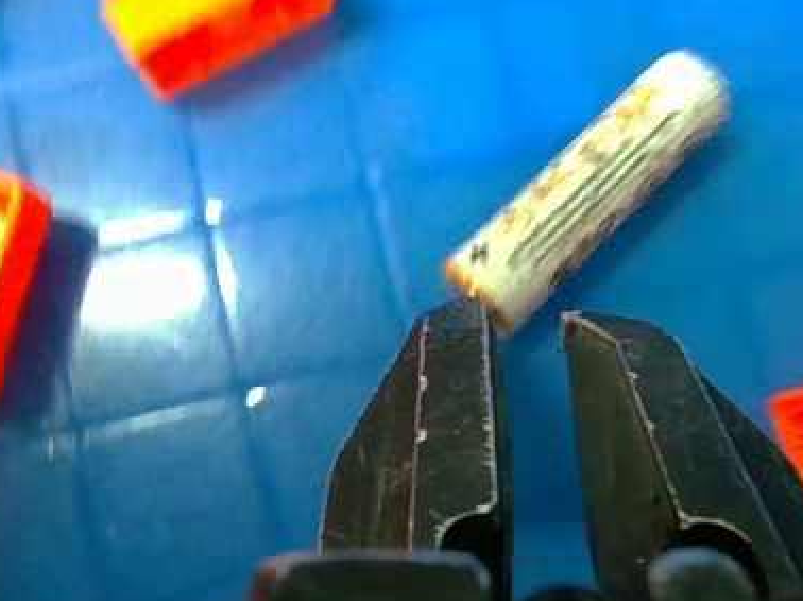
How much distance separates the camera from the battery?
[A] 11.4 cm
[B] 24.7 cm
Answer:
[A] 11.4 cm
